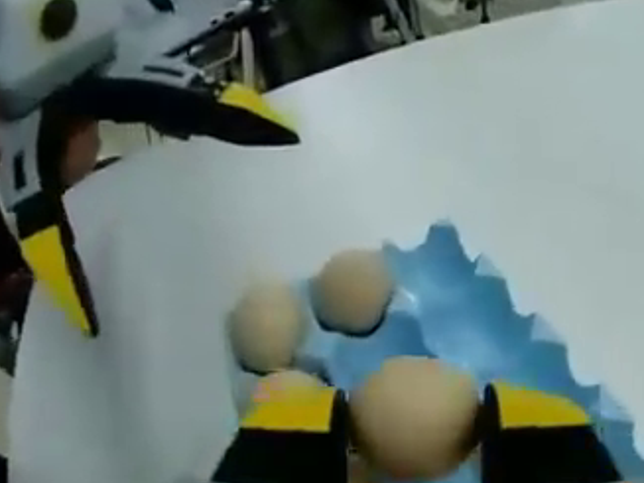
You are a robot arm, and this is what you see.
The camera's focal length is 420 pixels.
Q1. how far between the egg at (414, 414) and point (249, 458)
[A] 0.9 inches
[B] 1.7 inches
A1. B

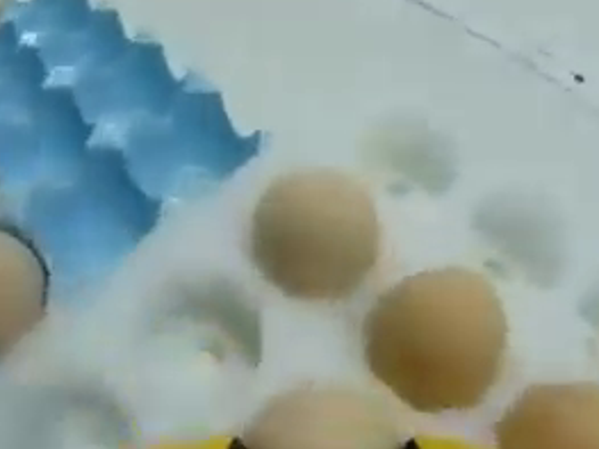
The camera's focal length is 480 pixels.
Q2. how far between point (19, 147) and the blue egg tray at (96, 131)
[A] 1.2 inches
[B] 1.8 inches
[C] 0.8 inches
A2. B

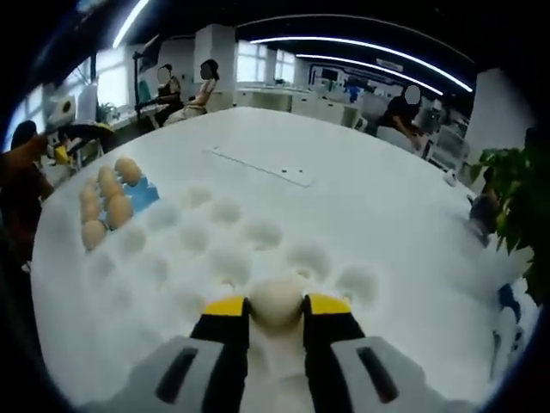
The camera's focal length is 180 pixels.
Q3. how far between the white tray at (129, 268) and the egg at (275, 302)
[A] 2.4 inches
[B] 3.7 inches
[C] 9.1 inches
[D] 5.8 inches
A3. D

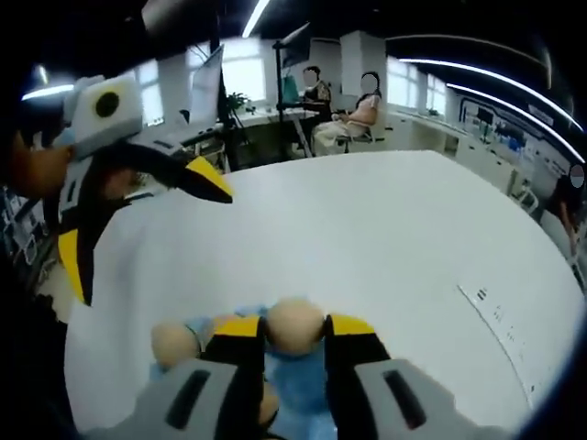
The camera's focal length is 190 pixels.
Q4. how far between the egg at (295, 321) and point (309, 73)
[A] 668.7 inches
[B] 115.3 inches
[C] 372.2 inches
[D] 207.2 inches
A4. B

